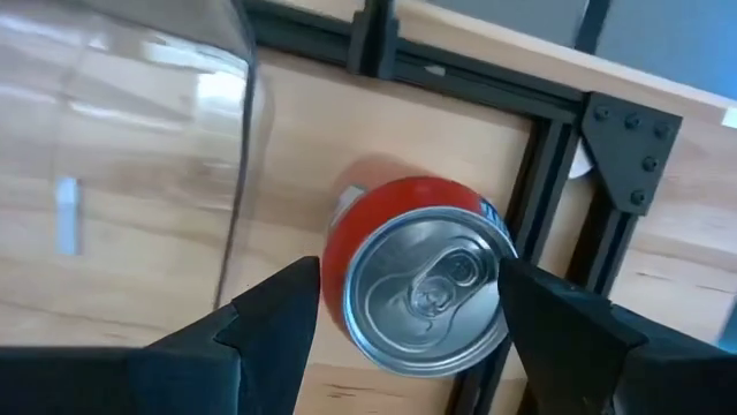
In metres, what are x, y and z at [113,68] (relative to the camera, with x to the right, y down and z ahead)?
(-0.136, -0.075, 0.194)

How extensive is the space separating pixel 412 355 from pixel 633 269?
0.222 meters

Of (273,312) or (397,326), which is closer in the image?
(273,312)

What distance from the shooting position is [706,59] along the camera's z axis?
23.1 cm

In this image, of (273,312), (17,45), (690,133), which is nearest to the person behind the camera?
(273,312)

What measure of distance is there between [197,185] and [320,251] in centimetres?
8.0

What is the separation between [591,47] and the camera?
0.220m

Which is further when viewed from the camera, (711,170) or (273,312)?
(711,170)

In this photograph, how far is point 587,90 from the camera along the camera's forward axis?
22.2cm

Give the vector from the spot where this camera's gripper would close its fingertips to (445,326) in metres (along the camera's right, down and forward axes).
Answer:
(0.011, 0.015, 0.001)

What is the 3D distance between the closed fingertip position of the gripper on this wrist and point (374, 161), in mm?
122

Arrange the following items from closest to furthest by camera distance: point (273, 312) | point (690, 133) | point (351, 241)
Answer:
1. point (273, 312)
2. point (351, 241)
3. point (690, 133)

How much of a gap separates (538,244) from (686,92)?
0.135 m

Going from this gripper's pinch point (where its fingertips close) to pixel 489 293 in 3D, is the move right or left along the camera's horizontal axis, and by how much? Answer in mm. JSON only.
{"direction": "right", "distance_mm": 24}

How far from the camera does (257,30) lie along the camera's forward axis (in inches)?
7.46

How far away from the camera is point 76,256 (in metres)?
0.213

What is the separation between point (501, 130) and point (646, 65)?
0.325 feet

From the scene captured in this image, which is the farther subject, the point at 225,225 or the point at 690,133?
the point at 690,133

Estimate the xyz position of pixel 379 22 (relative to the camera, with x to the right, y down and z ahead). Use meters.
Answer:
(0.003, -0.090, 0.177)

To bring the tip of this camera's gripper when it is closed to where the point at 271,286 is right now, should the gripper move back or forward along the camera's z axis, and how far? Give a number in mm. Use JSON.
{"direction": "back", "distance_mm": 26}

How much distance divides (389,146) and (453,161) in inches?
1.57

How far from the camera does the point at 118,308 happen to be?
22.2 centimetres

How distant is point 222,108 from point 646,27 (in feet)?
0.831

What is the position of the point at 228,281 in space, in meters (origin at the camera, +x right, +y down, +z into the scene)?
(-0.088, 0.043, 0.227)

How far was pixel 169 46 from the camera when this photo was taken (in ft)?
0.640

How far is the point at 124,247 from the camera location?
0.215m

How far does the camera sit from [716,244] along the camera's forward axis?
25.8 centimetres
